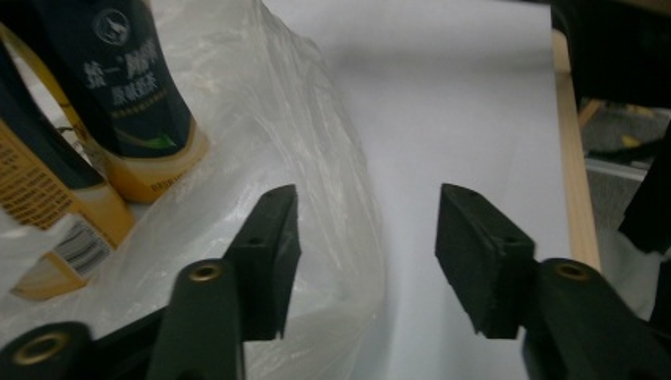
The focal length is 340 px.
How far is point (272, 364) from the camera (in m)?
0.148
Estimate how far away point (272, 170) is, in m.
0.226
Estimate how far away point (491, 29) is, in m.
0.381
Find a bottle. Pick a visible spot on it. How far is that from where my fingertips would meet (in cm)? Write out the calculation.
Where the fingertips would meet: at (364, 213), depth ≈ 11.4 cm
Bottle: at (87, 43), depth ≈ 13.2 cm
Ahead = object depth - fingertip depth = 13.2 - 11.4 = 1.8 cm
Right of the fingertips ≈ -10.6 cm
Down from the fingertips ≈ -6.4 cm
Distance = √(ahead² + right² + down²) = √(1.8² + (-10.6)² + (-6.4)²) = 12.5 cm
